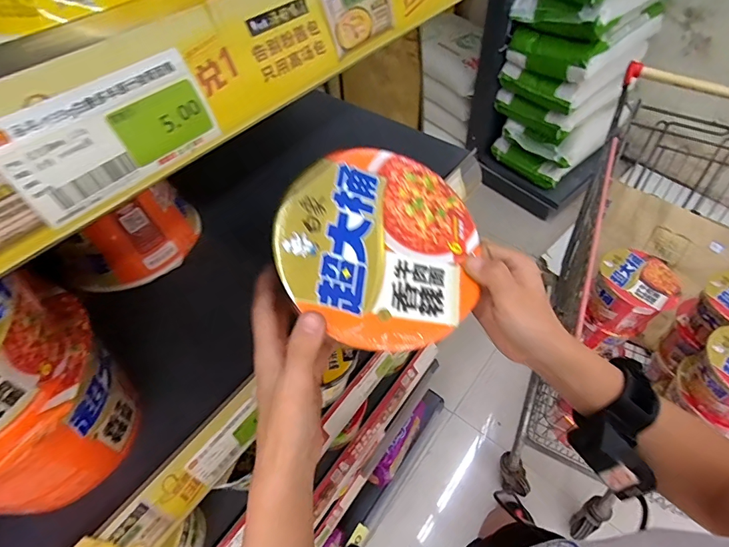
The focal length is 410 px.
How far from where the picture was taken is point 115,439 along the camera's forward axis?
1.107ft

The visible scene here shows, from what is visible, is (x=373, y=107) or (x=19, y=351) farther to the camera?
(x=373, y=107)

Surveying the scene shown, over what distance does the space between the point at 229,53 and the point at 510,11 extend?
164.2 cm

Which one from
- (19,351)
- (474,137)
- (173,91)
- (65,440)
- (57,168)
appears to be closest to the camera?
(57,168)

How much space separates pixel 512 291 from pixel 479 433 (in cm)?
117.6

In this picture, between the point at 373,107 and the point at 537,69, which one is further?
the point at 537,69

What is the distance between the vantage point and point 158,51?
0.183 metres

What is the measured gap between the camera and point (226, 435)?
0.368 metres

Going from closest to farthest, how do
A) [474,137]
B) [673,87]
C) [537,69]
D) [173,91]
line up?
[173,91]
[673,87]
[537,69]
[474,137]

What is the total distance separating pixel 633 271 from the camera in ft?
2.379

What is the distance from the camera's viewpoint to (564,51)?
139.5 centimetres

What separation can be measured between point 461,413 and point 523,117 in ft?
4.020

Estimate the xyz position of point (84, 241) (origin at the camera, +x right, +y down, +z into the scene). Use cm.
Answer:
(-25.8, -2.9, 42.0)

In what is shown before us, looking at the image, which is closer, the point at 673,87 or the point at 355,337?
the point at 355,337

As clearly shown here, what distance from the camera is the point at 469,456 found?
1.289m

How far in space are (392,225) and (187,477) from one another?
0.864ft

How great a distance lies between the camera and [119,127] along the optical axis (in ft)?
0.587

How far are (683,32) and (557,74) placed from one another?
731mm

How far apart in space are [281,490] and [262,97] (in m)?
0.228

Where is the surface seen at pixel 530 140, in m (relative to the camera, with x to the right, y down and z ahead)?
(0.724, -0.574, 1.706)

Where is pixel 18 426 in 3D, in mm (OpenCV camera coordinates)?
(-194, 87, 259)

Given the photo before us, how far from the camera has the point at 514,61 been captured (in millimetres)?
1555

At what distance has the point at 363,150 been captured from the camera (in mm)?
305
